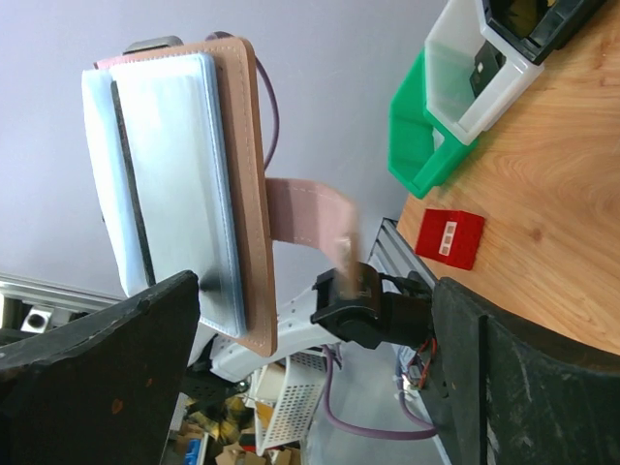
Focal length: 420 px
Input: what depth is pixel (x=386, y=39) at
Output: 680 millimeters.
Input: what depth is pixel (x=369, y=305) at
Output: 456 millimeters.
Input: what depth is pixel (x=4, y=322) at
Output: 804 millimeters.
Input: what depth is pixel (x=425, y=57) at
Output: 553 millimeters.
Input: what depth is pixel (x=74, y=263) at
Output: 787 millimeters.
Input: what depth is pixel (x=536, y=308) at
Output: 354 millimeters.
